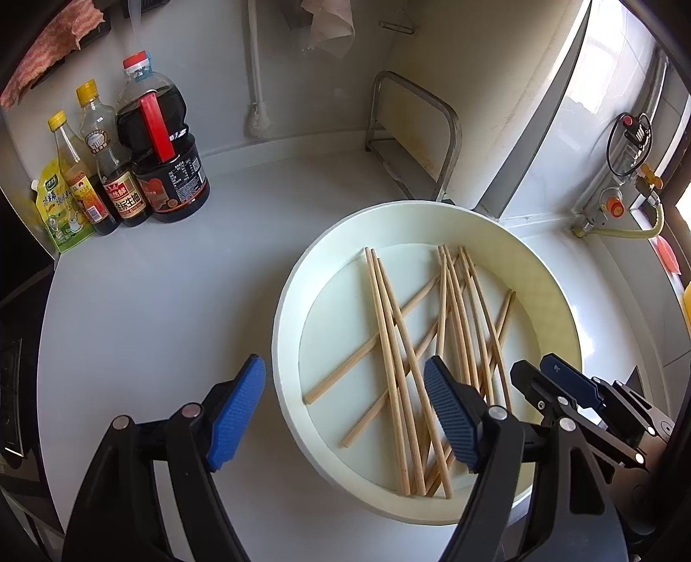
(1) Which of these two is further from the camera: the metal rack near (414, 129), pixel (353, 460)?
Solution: The more distant is the metal rack near (414, 129).
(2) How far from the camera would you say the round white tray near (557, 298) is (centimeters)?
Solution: It's 21.6 cm away.
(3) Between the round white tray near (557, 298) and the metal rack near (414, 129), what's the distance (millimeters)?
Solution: roughly 272 mm
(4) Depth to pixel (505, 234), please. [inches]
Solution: About 9.8 in from the camera.
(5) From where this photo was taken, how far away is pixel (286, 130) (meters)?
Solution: The camera is 0.372 m from pixel (286, 130).
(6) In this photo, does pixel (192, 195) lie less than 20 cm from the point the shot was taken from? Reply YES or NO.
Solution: NO
